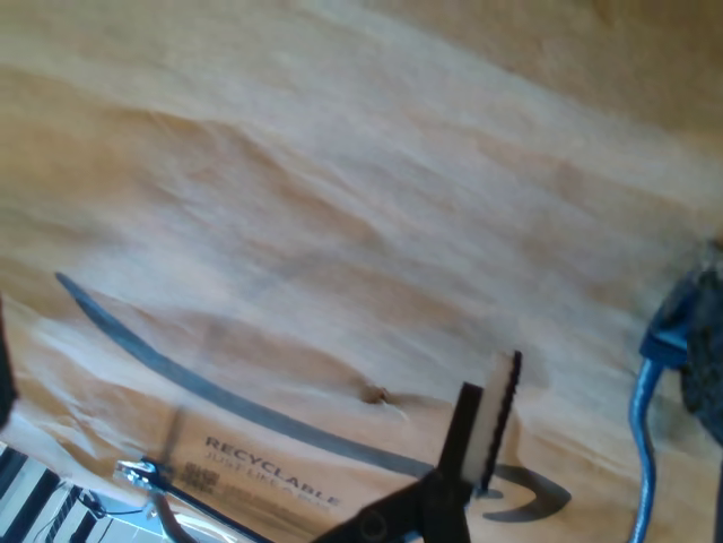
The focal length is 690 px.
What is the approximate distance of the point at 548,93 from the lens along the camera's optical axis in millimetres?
161

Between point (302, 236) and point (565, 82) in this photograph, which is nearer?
point (565, 82)

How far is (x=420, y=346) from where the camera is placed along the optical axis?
0.887 ft

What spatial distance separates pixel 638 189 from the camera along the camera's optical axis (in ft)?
0.57

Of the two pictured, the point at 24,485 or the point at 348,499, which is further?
the point at 24,485

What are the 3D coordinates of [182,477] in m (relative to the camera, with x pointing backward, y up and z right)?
(-0.470, -0.137, -0.120)

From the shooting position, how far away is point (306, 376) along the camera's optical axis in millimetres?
319

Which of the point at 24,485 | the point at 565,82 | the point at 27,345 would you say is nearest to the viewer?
the point at 565,82

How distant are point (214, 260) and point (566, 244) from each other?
0.444 ft

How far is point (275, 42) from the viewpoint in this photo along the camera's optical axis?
0.18 metres

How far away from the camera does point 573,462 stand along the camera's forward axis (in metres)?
0.30

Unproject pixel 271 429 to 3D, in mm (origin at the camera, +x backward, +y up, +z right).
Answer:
(-376, -84, -48)

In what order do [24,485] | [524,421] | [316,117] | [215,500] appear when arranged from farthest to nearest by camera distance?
[24,485] → [215,500] → [524,421] → [316,117]

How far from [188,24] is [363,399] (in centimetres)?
19.1

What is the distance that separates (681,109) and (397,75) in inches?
2.58

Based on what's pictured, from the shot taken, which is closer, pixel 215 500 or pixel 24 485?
pixel 215 500

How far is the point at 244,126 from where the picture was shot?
0.20m

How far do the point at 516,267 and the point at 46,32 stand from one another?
0.16 meters

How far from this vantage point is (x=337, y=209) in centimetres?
22.0

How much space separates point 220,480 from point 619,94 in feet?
1.23

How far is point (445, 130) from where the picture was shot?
0.18m

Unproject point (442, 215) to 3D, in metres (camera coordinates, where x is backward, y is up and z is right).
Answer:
(-0.206, 0.018, 0.025)

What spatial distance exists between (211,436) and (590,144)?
30.6 cm
